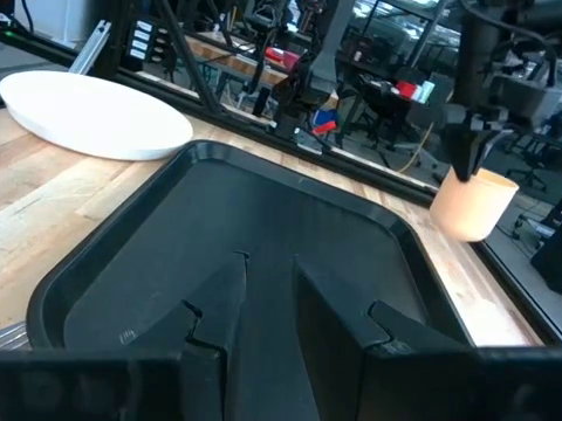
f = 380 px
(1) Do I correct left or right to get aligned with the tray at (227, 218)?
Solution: left
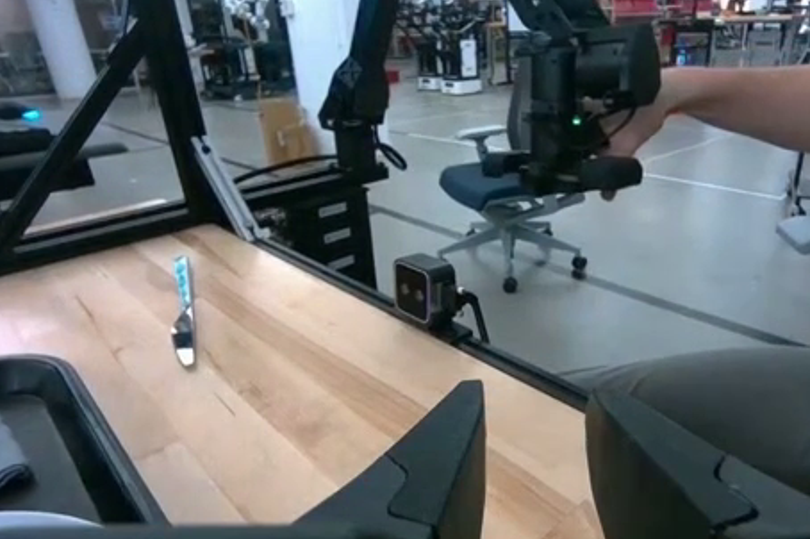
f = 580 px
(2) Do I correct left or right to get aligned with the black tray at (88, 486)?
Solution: left
